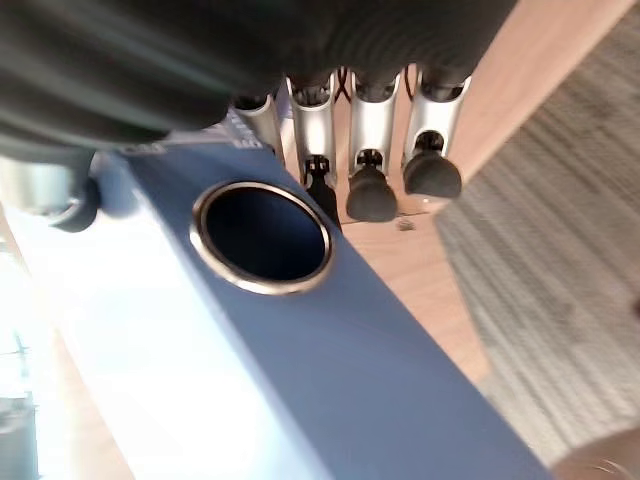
Taking depth into account, the surface at (322, 430) and the surface at (276, 271) are 46 millimetres apart.
In camera coordinates, the surface at (336, 300) has a depth of 96 millimetres.
The range from the camera to the surface at (271, 172) is 123 millimetres.
In camera coordinates, the surface at (322, 430) has a depth of 70 millimetres.
Seen from the camera, the surface at (276, 271) lies at a depth of 98 millimetres.
The camera sees the surface at (111, 114) at a depth of 64 millimetres.
Measured point to point, the surface at (401, 54) and the surface at (336, 300) are 65 millimetres apart.
The surface at (271, 172) and the surface at (111, 114) are 65 millimetres apart.
